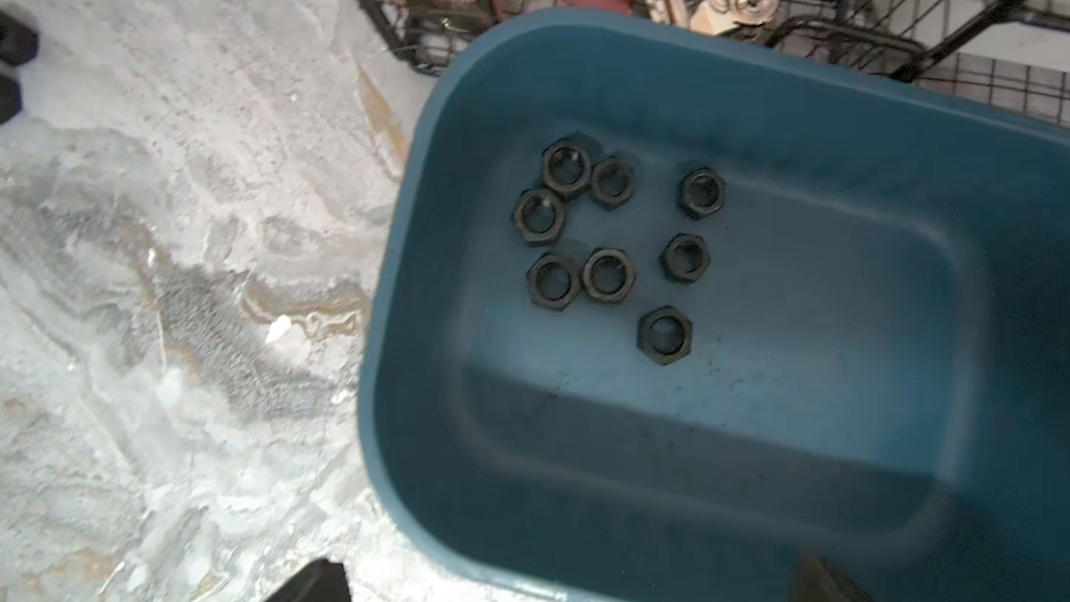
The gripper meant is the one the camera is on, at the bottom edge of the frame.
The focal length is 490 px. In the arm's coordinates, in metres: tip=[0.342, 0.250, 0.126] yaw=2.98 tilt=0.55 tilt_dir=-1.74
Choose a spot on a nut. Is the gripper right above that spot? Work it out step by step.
Nut: pixel (666, 329)
Going straight down, the gripper lands at: (575, 460)
Error right in the image ≈ 0.038 m
Error up in the image ≈ 0.052 m
Image right, in the arm's axes = (cos(yaw), sin(yaw)) = (cos(2.98), sin(2.98)) = (-0.987, 0.161)
Image up, in the arm's axes = (-sin(yaw), cos(yaw)) = (-0.161, -0.987)
Move = error right × image right + error up × image up = 0.038 × (-0.987, 0.161) + 0.052 × (-0.161, -0.987) = (-0.046, -0.045) m
Target = tip + move = (0.342, 0.250) + (-0.046, -0.045) = (0.296, 0.205) m
Distance to move = √((-0.046)² + (-0.045)²) = 0.064 m
Lined up (within 0.02 m)? 0.064 ≥ 0.02, so no
